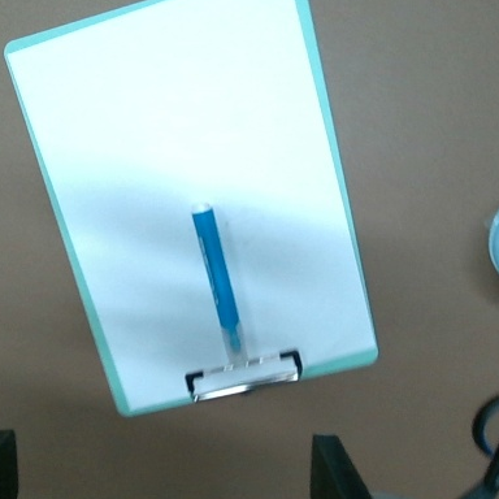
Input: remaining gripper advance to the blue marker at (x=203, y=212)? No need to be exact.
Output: 22cm
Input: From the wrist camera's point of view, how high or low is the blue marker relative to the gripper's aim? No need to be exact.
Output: 7cm up
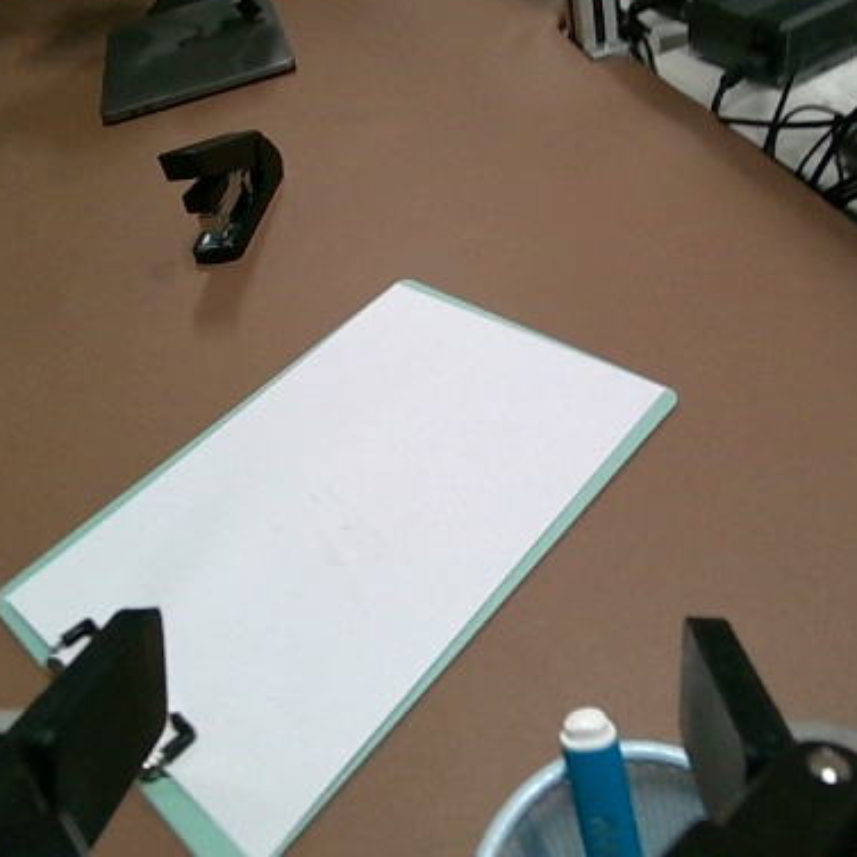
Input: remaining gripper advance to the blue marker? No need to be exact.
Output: 6cm
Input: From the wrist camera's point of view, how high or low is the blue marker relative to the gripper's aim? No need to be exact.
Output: 6cm down
